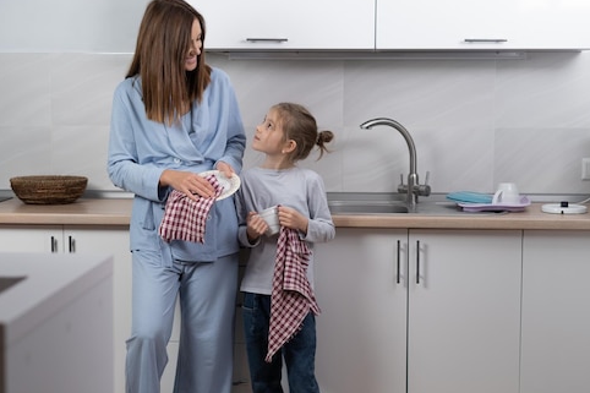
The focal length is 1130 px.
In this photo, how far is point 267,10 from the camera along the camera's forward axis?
3594mm

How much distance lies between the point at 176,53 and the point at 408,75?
1.05 meters

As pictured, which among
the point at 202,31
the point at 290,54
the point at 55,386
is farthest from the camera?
the point at 290,54

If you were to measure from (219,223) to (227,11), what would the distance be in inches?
28.7

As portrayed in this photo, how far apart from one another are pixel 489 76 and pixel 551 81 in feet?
0.70

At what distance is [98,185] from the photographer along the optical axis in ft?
13.2

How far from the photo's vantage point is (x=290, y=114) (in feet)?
11.0

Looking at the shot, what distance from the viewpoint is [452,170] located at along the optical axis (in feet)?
13.0

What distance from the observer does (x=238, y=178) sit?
3.17m

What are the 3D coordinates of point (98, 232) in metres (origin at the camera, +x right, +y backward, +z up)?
(-0.62, -3.54, -0.11)

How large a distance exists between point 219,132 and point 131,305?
65 cm

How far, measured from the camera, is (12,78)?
4.00 m

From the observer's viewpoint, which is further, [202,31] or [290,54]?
[290,54]

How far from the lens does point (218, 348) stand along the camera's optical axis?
3.37m

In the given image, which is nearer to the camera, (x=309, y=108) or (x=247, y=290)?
(x=247, y=290)

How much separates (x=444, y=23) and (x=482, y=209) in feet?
2.00

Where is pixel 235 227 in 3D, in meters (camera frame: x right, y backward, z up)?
(-0.18, -3.34, -0.09)

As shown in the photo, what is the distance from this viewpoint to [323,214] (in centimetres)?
338

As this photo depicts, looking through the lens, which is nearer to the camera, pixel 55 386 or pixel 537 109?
pixel 55 386

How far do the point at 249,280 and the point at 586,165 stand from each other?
1321 mm

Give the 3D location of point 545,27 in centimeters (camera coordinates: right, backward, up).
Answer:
(79, -360, 53)

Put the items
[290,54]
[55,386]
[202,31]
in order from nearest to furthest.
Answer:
[55,386], [202,31], [290,54]

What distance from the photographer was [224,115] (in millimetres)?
3315
